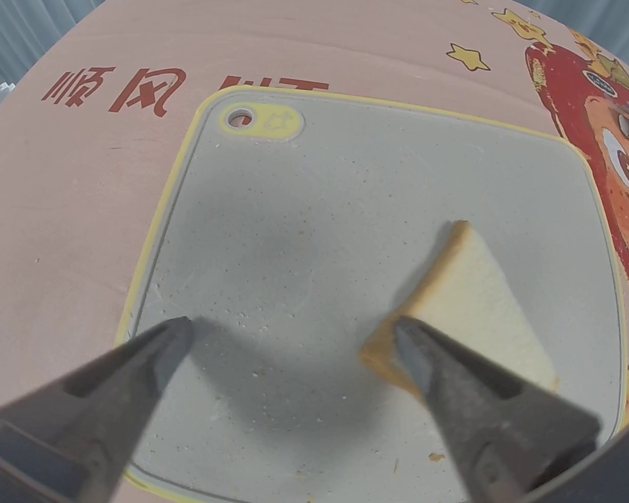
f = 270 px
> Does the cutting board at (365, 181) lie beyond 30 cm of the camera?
nope
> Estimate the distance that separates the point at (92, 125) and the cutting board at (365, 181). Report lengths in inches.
6.8 in
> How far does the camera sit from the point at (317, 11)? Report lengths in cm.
Roughly 17.1 cm.
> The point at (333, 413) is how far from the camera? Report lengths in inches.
It's 3.7 in away.
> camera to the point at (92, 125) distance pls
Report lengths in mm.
It's 125 mm away.
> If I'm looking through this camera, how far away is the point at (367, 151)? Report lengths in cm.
Its depth is about 12.6 cm.
